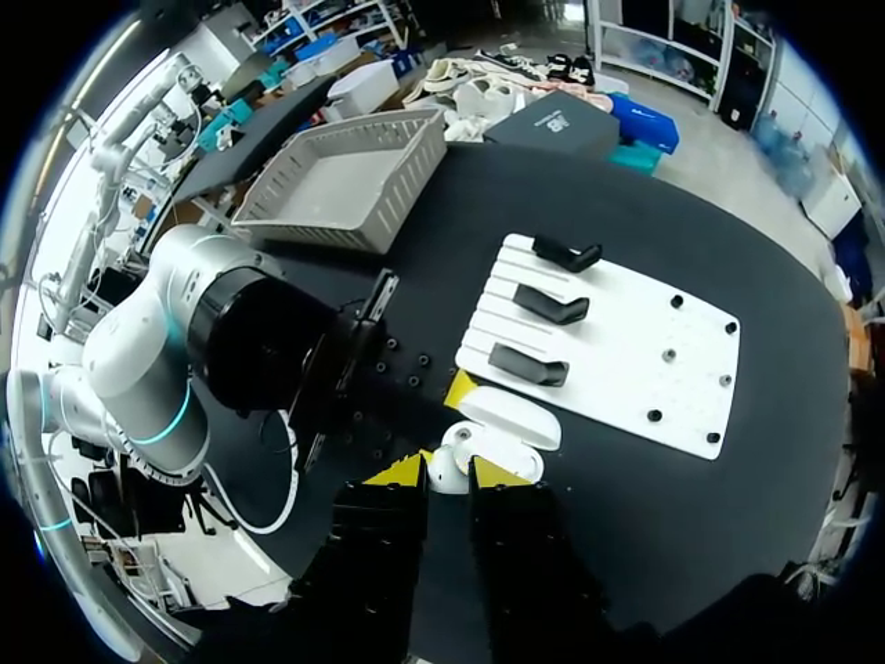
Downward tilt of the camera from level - 65°
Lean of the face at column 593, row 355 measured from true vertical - 88°
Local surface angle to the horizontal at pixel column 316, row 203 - 0°
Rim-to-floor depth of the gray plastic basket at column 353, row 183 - 8 centimeters
